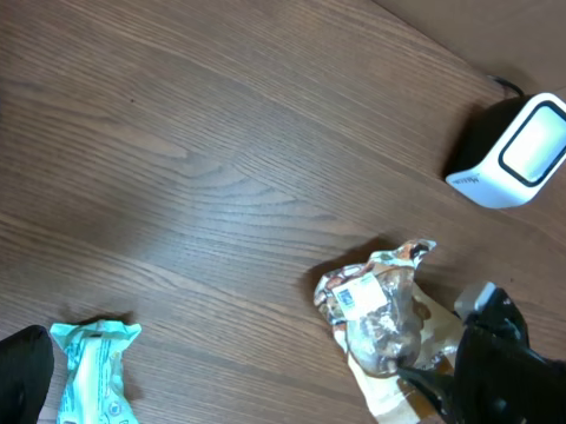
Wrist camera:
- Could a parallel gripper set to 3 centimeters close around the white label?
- No
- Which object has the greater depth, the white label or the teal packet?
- The white label
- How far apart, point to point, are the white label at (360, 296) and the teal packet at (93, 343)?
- 27.6 centimeters
